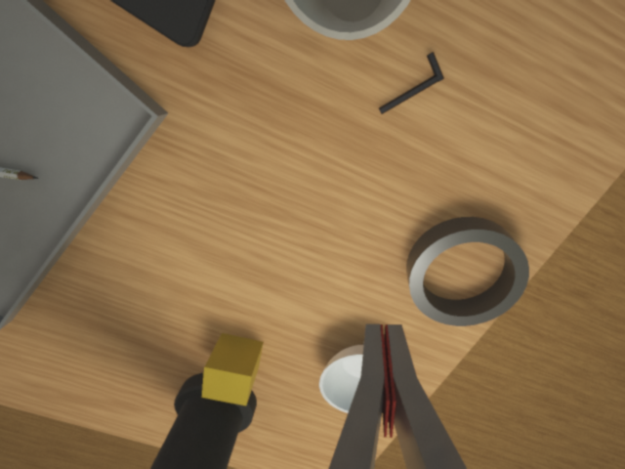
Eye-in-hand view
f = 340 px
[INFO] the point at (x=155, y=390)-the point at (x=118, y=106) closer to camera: the point at (x=118, y=106)
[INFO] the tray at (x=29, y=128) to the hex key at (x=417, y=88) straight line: 292 mm
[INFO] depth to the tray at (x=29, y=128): 284 mm
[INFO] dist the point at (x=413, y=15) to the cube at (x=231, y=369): 325 mm
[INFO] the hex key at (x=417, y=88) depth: 227 mm
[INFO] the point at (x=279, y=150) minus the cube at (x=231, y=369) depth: -63 mm
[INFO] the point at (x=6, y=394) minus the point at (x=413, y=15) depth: 247 mm
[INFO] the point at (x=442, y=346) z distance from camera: 338 mm
